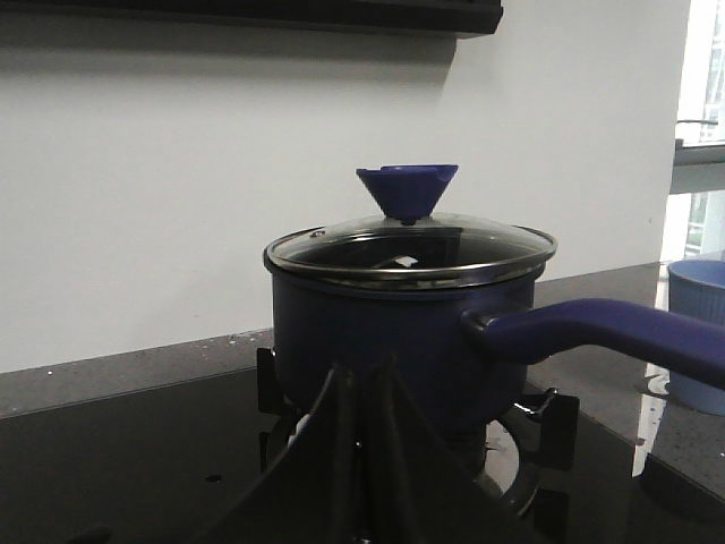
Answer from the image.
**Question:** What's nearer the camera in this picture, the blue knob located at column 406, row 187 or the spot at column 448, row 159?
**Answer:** blue knob located at column 406, row 187

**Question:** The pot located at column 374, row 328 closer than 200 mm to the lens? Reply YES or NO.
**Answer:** NO

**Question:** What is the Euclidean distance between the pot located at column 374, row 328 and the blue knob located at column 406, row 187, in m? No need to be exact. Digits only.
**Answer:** 0.08

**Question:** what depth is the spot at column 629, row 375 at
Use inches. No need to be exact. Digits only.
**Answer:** 20

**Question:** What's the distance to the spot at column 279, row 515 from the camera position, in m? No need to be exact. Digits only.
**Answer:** 0.06

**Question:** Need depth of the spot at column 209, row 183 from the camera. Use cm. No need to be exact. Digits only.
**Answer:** 53

